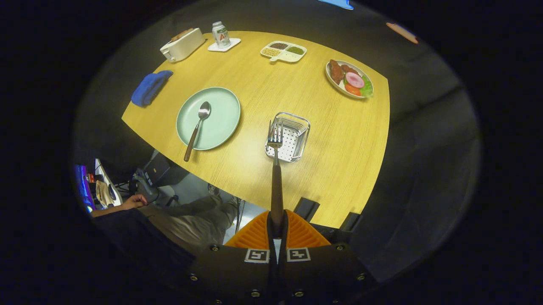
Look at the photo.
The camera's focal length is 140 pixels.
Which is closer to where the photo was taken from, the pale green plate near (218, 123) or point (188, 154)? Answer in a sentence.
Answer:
When the pale green plate near (218, 123) and point (188, 154) are compared by distance to the camera, the closer is point (188, 154).
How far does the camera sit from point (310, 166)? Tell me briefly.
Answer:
Point (310, 166) has a depth from the camera of 36 cm.
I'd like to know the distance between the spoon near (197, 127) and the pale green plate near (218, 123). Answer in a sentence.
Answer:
Between the spoon near (197, 127) and the pale green plate near (218, 123), the distance is 6 cm.
